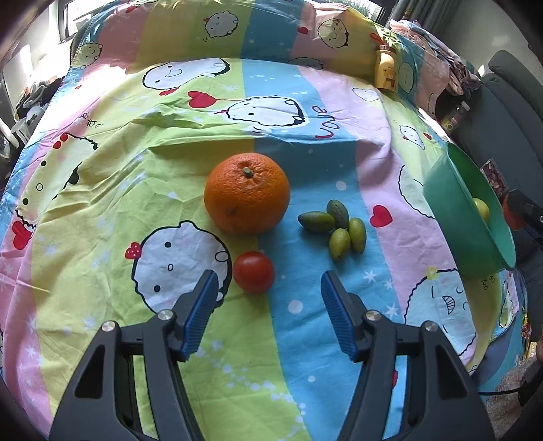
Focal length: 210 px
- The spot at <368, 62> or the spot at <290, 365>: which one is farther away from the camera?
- Of the spot at <368, 62> and the spot at <290, 365>, the one sitting further away is the spot at <368, 62>.
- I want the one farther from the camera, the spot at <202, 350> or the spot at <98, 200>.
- Checking the spot at <202, 350> against the spot at <98, 200>, the farther from the camera turns out to be the spot at <98, 200>.
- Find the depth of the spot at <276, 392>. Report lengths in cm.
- The spot at <276, 392> lies at roughly 10.7 cm from the camera.
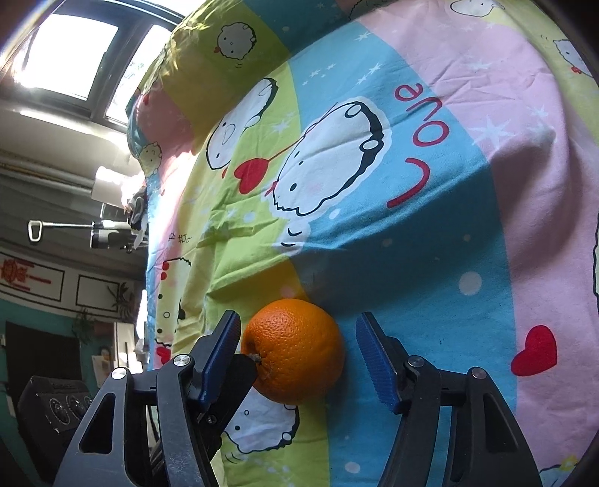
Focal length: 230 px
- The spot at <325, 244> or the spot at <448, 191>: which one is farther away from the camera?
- Of the spot at <325, 244> and the spot at <448, 191>, the one sitting further away is the spot at <325, 244>.
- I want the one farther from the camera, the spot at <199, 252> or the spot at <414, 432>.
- Checking the spot at <199, 252> against the spot at <414, 432>, the farther from the camera turns out to be the spot at <199, 252>.
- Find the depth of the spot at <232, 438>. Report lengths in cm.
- The spot at <232, 438> lies at roughly 14.5 cm from the camera.
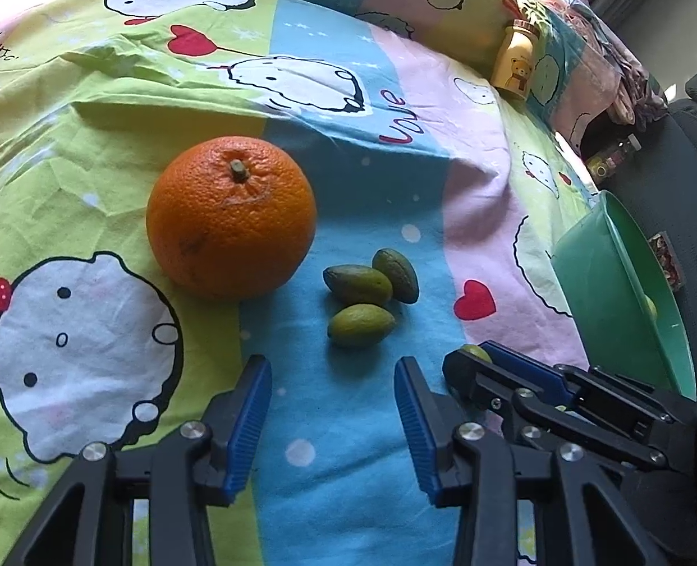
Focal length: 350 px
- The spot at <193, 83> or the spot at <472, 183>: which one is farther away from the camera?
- Of the spot at <193, 83> and the spot at <472, 183>, the one sitting further away is the spot at <472, 183>.
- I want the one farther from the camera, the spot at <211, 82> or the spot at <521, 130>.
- Checking the spot at <211, 82> against the spot at <521, 130>, the farther from the camera turns out to be the spot at <521, 130>.
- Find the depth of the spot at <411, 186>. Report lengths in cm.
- The spot at <411, 186> lies at roughly 20.1 cm from the camera.
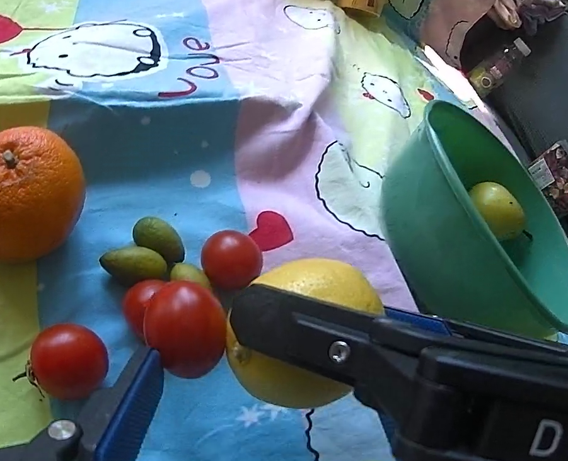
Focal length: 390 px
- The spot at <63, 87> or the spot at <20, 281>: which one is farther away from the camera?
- Of the spot at <63, 87> and the spot at <20, 281>, the one sitting further away is the spot at <63, 87>.
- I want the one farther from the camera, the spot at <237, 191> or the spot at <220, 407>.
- Checking the spot at <237, 191> against the spot at <220, 407>, the farther from the camera turns out to be the spot at <237, 191>.
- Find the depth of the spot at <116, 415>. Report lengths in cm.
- The spot at <116, 415> lies at roughly 7.3 cm from the camera.
